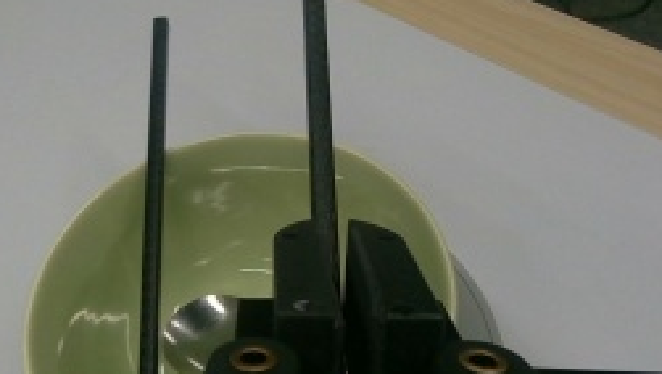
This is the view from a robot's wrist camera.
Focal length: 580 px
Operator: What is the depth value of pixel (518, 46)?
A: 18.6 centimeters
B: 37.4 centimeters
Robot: B
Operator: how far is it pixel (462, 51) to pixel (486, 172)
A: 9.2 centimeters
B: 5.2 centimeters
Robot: A
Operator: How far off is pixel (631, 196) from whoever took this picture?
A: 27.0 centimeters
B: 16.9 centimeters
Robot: A
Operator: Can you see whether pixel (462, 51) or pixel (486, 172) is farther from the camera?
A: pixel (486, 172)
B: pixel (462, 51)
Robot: B
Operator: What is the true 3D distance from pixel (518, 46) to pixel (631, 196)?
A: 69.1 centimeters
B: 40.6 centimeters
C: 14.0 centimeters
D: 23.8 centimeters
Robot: C
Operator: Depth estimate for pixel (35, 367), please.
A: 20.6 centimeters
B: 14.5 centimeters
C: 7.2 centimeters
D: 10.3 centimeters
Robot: B
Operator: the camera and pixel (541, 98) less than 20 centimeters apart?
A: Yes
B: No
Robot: B
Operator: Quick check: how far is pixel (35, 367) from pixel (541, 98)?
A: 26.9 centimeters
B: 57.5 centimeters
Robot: A
